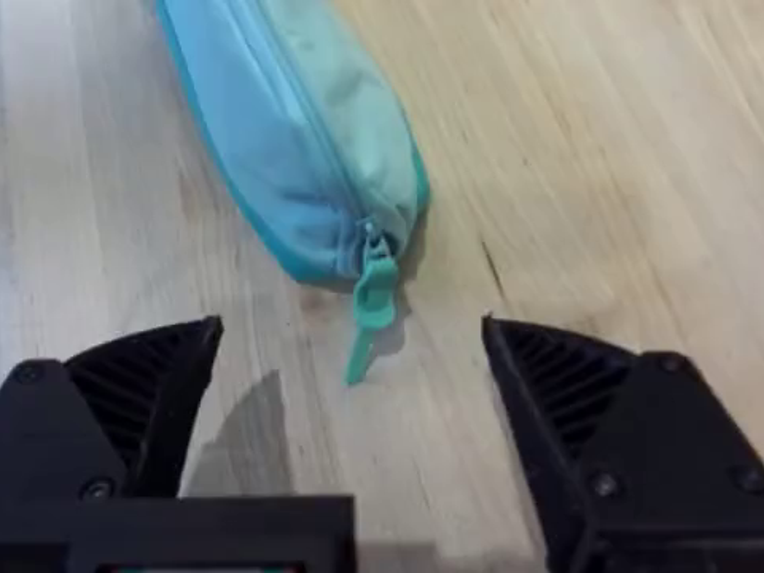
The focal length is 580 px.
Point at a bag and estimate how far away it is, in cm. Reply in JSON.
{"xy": [293, 101], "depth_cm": 20.1}
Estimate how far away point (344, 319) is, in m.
0.27
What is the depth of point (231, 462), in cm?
25.1
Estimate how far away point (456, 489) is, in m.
0.23
